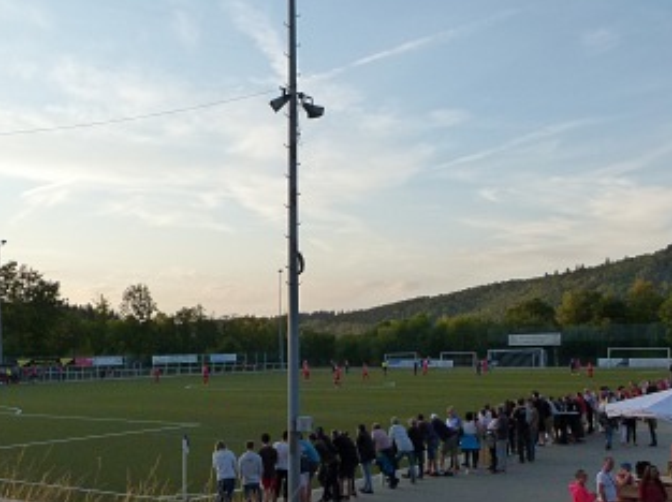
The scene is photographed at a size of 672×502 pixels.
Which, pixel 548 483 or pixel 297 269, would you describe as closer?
pixel 297 269

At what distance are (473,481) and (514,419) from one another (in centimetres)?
403

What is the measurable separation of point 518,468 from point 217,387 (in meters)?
39.0

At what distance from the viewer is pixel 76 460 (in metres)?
23.0

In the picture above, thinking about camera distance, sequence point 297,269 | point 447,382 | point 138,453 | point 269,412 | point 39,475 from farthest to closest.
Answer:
point 447,382
point 269,412
point 138,453
point 39,475
point 297,269

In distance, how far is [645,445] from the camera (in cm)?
2910

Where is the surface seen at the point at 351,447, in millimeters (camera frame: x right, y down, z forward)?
(311, 4089, 18452)

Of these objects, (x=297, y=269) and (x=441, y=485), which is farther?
(x=441, y=485)

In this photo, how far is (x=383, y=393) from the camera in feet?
167

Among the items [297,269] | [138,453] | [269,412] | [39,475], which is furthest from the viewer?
[269,412]

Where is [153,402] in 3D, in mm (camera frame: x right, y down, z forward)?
(-9342, 7756, 45208)

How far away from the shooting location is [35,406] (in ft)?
138

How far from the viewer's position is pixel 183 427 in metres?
31.8

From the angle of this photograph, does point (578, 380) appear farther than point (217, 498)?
Yes

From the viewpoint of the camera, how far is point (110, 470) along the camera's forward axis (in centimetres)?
2109

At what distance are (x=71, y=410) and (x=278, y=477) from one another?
25.9 m

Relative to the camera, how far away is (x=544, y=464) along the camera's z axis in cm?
2409

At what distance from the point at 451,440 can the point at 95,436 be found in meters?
12.8

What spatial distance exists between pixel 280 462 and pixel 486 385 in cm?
4380

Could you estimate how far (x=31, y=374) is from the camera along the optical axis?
68494mm

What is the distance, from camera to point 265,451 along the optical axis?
16.5 metres

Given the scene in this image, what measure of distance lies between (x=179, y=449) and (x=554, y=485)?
11032 millimetres

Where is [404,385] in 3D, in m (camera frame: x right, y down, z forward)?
(4.56, 9.00, 59.83)
